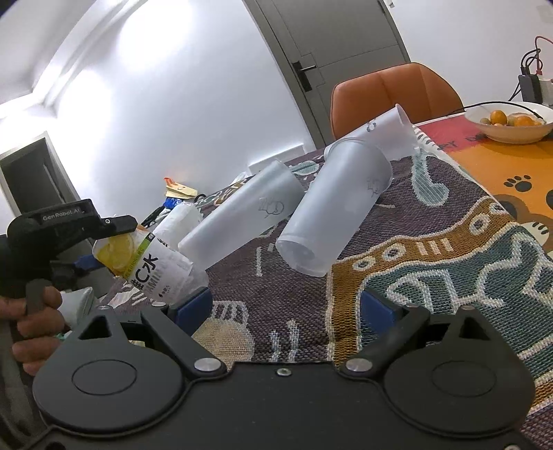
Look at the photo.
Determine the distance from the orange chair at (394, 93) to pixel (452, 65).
Somewhere around 57.1 cm.

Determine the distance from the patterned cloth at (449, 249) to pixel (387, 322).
Somewhere around 13.3 cm.

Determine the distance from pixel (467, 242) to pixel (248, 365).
Somewhere around 20.5 cm.

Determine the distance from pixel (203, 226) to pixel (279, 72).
Somewhere around 161.6 cm.

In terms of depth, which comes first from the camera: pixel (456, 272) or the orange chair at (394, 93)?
Closer: pixel (456, 272)

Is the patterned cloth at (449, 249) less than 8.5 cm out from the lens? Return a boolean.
false

